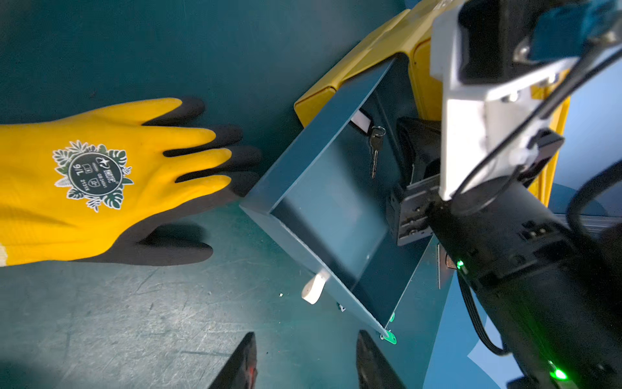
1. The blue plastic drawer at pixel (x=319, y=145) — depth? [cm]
The z-distance from the camera to the blue plastic drawer at pixel (x=319, y=145) is 14.6 centimetres.
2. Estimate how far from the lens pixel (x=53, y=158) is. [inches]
The camera is separated from pixel (x=53, y=158) by 5.3 inches.
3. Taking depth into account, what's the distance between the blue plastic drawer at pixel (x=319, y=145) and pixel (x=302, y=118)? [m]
The segment joining the blue plastic drawer at pixel (x=319, y=145) and pixel (x=302, y=118) has a length of 0.134 metres.
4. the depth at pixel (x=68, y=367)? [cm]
From the lens, pixel (x=68, y=367) is about 16.7 centimetres away.
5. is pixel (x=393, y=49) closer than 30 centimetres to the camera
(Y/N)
Y
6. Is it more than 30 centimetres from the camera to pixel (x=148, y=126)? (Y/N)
N
